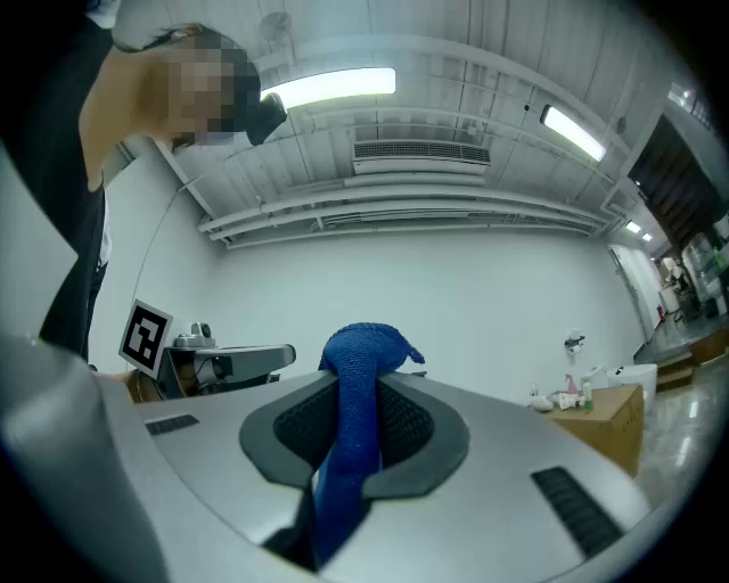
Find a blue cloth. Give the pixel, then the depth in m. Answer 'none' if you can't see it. (354, 362), 0.087 meters
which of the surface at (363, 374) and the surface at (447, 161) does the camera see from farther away The surface at (447, 161).
